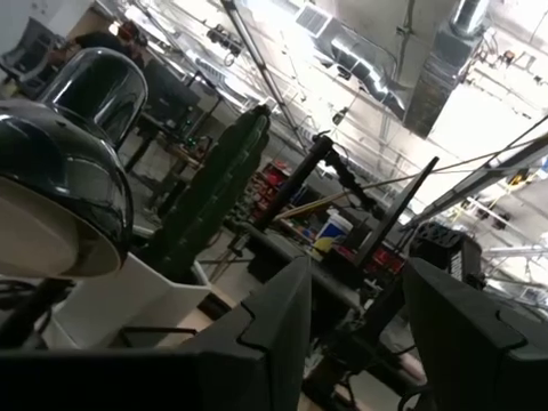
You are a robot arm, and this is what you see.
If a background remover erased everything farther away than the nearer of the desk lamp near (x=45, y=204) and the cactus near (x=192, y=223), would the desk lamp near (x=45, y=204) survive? yes
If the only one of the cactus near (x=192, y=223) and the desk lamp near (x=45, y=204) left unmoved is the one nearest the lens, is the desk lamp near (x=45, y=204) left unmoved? yes
